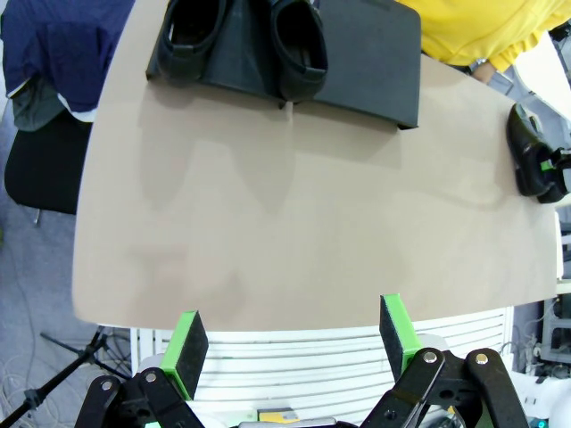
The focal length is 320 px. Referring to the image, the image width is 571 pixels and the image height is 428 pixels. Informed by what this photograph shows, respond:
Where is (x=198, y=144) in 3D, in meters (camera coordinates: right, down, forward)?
(-0.137, -0.114, 0.470)

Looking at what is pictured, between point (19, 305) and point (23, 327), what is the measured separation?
3.94 inches

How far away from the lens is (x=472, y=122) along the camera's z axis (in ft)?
2.218

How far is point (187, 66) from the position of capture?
0.344m

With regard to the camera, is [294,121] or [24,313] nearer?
[294,121]

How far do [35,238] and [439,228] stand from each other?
147.5 cm

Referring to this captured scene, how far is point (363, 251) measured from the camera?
53.3 centimetres

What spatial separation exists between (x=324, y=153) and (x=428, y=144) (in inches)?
9.74

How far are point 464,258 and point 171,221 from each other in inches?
22.32

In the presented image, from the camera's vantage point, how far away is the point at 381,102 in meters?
0.505

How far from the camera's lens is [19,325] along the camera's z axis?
3.298 feet

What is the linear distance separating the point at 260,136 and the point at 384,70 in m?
0.243

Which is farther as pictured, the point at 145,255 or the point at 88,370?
the point at 88,370

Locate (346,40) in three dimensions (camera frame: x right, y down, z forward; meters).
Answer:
(0.096, -0.298, 0.477)

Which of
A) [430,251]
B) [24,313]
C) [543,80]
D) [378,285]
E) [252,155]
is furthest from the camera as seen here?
[24,313]

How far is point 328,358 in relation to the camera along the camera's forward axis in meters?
0.633

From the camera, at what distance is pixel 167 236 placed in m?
0.439

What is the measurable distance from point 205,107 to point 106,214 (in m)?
0.224

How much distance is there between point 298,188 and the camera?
20.10 inches

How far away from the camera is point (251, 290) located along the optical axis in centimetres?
46.7

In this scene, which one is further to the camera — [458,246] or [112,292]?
[458,246]

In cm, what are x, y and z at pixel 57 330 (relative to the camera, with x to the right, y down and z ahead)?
(-98.2, 47.2, 106.6)

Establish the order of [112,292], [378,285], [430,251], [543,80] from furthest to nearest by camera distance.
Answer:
[543,80] → [430,251] → [378,285] → [112,292]
